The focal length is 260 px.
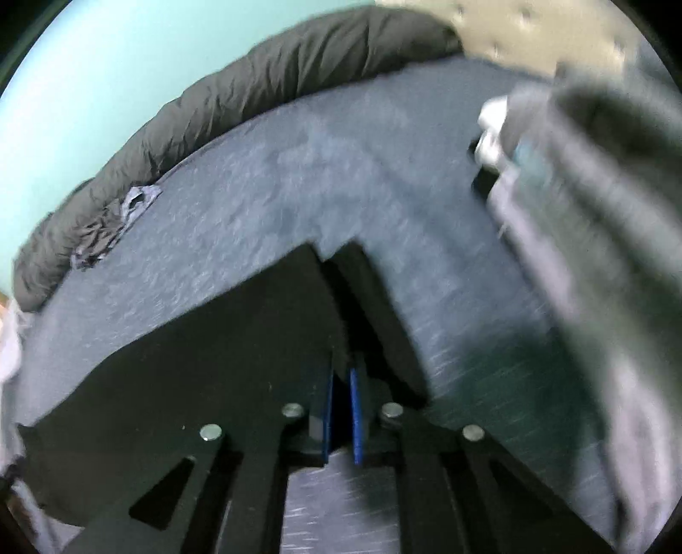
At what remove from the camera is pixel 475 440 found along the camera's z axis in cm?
6.0

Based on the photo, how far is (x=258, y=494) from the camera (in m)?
0.043

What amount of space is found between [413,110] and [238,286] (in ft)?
1.042

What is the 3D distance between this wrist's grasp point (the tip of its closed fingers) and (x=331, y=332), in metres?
0.019

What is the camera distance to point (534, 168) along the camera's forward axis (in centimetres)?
7.3

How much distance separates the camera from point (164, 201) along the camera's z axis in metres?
0.405

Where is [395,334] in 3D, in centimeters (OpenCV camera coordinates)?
(3.0, 2.2, 14.0)

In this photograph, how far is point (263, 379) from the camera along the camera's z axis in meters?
0.135

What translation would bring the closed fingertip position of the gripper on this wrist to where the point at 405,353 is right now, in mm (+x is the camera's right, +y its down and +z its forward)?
(33, -6, 4)

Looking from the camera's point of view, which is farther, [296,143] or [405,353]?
[296,143]

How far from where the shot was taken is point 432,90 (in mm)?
304

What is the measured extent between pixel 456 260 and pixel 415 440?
0.125 meters

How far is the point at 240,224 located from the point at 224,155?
10.26 inches

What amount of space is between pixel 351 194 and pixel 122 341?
0.998 feet

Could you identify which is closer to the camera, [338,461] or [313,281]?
[338,461]

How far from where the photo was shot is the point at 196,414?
0.135 meters

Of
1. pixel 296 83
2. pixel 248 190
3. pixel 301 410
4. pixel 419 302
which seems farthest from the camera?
pixel 296 83

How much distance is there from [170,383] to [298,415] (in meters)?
0.138

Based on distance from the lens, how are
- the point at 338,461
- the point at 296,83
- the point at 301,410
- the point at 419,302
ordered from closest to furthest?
the point at 301,410, the point at 338,461, the point at 419,302, the point at 296,83

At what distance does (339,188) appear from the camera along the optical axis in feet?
0.772

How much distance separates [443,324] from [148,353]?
23.2 cm

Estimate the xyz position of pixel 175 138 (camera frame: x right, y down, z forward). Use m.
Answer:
(-0.360, -0.342, 0.415)

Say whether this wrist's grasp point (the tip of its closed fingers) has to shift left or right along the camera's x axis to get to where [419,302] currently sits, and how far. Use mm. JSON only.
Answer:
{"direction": "right", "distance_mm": 45}

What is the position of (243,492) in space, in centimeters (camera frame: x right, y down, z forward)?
(-2.1, 4.3, 4.3)

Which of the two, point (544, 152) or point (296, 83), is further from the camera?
point (296, 83)

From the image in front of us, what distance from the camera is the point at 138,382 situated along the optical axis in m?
0.161

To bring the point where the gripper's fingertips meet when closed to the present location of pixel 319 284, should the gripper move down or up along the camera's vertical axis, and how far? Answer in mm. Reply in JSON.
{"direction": "up", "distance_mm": 42}
